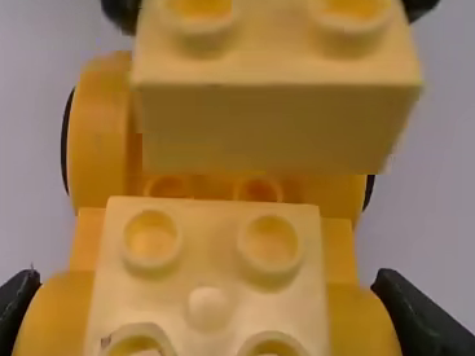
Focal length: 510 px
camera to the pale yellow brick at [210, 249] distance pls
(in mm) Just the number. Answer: 72
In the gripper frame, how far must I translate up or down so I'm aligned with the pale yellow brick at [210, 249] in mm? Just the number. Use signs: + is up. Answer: +24
